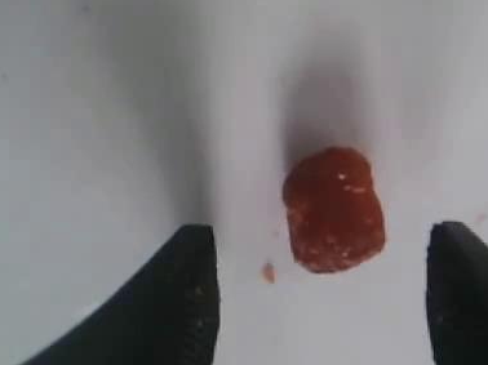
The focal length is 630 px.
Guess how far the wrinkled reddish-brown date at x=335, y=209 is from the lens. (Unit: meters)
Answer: 0.121 m
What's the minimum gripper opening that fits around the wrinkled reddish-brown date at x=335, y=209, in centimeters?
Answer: 1.8 cm
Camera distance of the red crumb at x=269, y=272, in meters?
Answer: 0.138 m
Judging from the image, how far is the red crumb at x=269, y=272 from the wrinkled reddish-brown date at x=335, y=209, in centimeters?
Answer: 2.8 cm
